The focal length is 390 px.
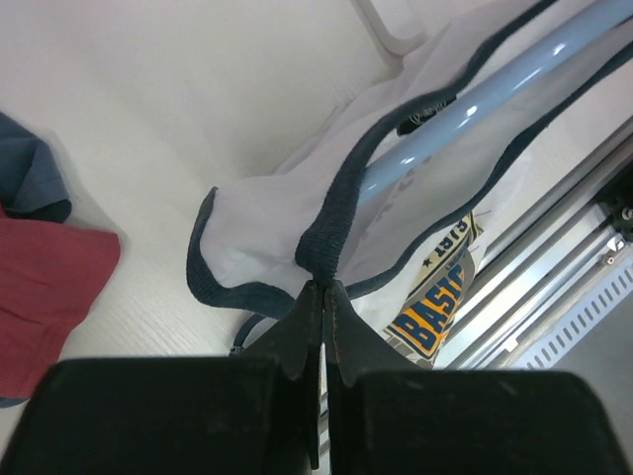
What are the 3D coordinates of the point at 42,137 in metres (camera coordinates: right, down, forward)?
(-0.219, -0.079, 0.299)

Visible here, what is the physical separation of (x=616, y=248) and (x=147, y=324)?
0.49 m

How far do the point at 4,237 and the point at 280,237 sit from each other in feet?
0.68

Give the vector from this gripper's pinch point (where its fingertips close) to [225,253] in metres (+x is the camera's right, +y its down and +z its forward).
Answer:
(-0.043, -0.012, 0.018)

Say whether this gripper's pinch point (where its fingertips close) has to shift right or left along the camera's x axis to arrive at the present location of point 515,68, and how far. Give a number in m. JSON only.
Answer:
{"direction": "right", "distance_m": 0.073}

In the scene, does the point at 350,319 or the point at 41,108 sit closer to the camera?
the point at 350,319

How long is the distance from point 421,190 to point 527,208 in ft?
0.94

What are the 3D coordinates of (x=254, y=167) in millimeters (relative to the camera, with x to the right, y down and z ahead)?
(-58, -61, 334)

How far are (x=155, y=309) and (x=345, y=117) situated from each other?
0.23 m

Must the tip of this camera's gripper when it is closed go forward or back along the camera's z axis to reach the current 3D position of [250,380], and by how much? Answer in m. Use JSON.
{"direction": "back", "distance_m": 0.116}

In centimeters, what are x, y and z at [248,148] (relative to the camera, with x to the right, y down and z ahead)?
(-6.3, -7.7, 33.2)

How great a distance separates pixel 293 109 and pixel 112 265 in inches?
7.75

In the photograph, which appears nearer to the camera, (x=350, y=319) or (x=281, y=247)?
(x=350, y=319)

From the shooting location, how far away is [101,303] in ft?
1.05

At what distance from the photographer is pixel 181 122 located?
318 mm

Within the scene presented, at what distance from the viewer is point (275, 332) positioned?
9.2 cm

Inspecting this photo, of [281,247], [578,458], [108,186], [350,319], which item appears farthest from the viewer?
[108,186]

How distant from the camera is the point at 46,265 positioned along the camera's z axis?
268mm

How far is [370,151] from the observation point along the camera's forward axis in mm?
162

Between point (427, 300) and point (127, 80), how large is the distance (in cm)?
30.2

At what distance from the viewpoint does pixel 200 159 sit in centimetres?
32.5

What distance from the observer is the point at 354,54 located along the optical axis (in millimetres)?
341

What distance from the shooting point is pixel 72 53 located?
297 millimetres

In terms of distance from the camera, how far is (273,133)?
334mm

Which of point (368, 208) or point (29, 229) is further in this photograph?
point (29, 229)

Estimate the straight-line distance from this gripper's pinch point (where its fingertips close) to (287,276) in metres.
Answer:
0.02

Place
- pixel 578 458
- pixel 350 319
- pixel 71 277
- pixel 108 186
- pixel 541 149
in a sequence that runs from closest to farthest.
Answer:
pixel 578 458
pixel 350 319
pixel 71 277
pixel 108 186
pixel 541 149
